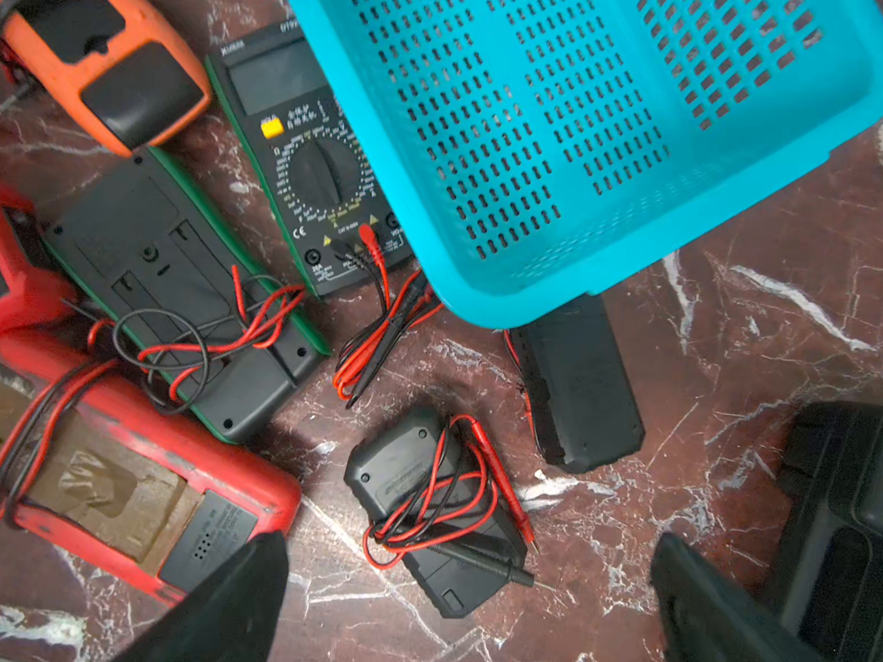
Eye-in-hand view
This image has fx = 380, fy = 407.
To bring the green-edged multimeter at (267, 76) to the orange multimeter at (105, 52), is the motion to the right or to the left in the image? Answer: left
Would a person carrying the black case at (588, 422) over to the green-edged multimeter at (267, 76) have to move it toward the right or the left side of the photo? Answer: left
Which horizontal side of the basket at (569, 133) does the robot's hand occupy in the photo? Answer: left
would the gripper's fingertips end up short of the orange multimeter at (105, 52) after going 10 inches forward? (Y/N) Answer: N
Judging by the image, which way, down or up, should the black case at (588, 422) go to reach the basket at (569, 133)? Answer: up
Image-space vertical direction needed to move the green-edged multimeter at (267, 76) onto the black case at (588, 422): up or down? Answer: down
